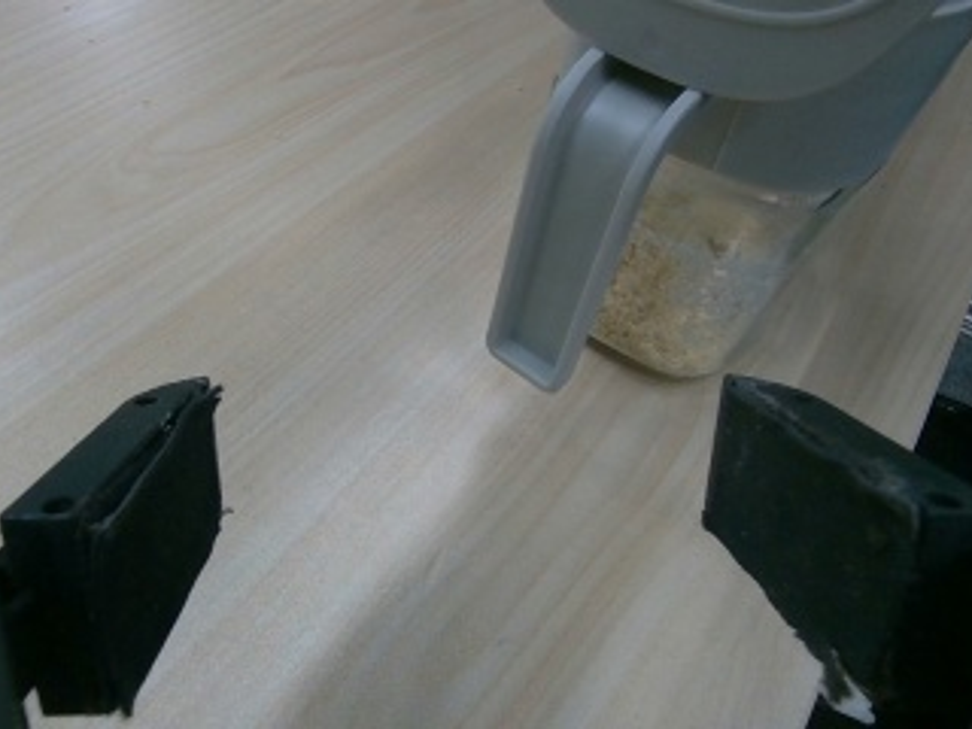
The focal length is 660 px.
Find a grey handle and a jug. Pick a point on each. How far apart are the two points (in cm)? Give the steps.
Grey handle: at (615, 110), depth ≈ 11.8 cm
Jug: at (754, 92), depth ≈ 10.7 cm
Difference in the image plane ≈ 2.0 cm
Depth difference = 11.8 − 10.7 = 1.1 cm
Total distance = √(difference in the image plane² + depth difference²) = √(2.0² + 1.1²) = 2.3 cm
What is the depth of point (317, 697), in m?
0.14
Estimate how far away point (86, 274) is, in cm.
20.8
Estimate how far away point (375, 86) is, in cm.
28.0
